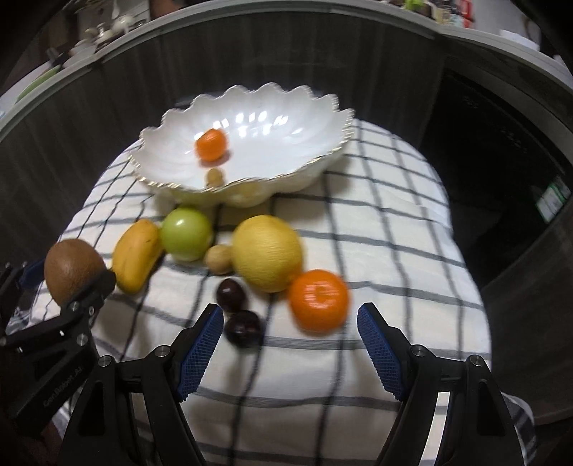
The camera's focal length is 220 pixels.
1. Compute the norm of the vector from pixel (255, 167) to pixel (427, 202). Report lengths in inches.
~9.0 in
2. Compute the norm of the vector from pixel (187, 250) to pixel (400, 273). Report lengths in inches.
~7.6 in
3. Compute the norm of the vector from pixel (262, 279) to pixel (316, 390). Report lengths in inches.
~3.6 in
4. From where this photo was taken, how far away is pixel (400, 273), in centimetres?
I'd estimate 18.9 cm.
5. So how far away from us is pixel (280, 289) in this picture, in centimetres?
The camera is 16.3 cm from pixel (280, 289).
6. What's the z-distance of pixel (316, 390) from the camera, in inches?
Approximately 5.3 in.
